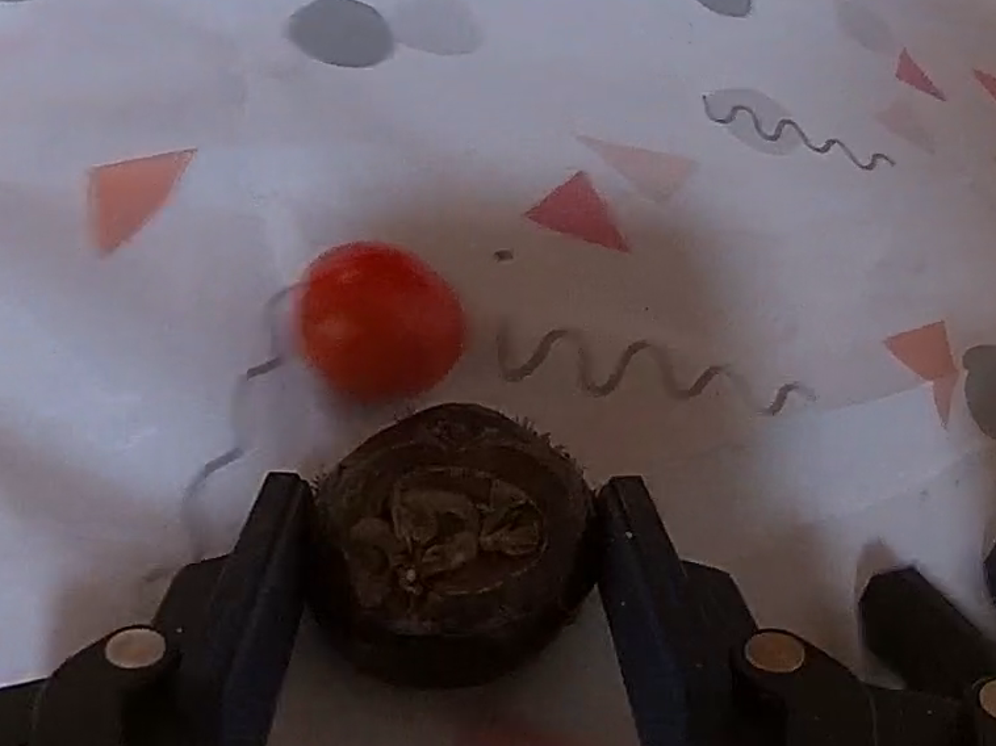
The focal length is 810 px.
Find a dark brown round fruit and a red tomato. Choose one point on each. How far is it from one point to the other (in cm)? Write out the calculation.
Dark brown round fruit: pixel (452, 556), depth ≈ 10.1 cm
Red tomato: pixel (383, 319), depth ≈ 13.6 cm
Gap across the image ≈ 3.1 cm
Depth gap = 13.6 - 10.1 = 3.5 cm
Straight-line distance = sqrt(gap across the image^2 + depth gap^2) = sqrt(3.1^2 + 3.5^2) = 4.7 cm
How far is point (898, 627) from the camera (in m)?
0.118
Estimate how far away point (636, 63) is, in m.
0.234
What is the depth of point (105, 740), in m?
0.062
